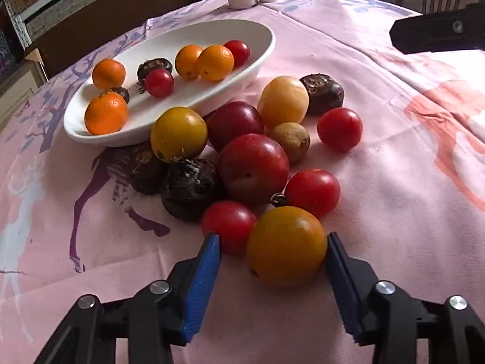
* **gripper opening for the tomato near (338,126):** 30 millimeters.
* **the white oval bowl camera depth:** 315 millimeters.
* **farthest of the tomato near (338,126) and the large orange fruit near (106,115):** The large orange fruit.
